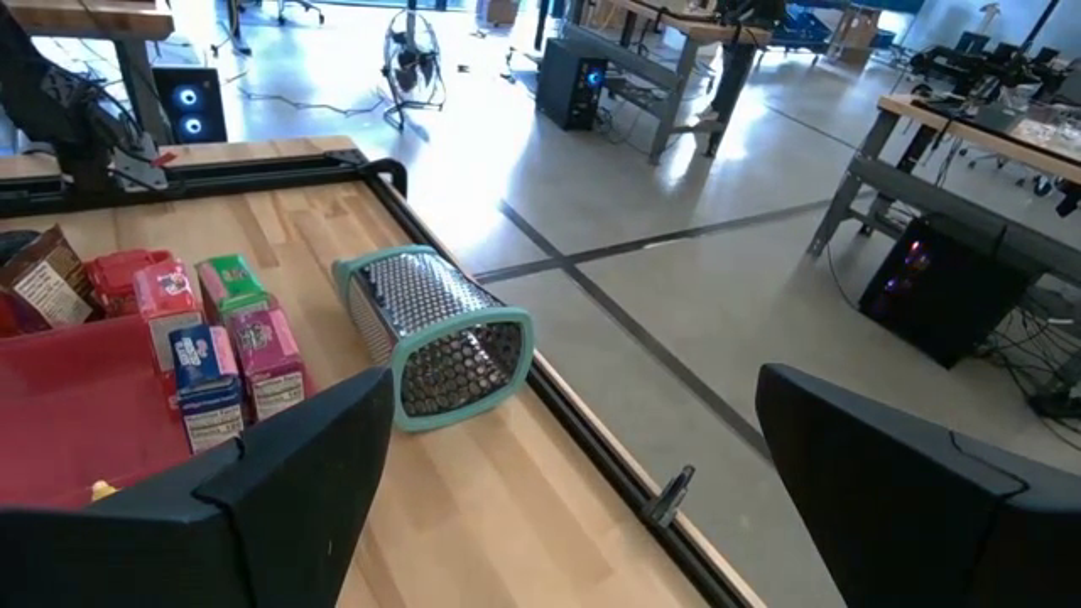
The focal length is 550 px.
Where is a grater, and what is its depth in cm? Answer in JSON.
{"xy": [414, 303], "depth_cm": 52.5}
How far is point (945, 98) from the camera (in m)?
2.525
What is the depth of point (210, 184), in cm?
78.9
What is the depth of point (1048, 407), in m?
2.213
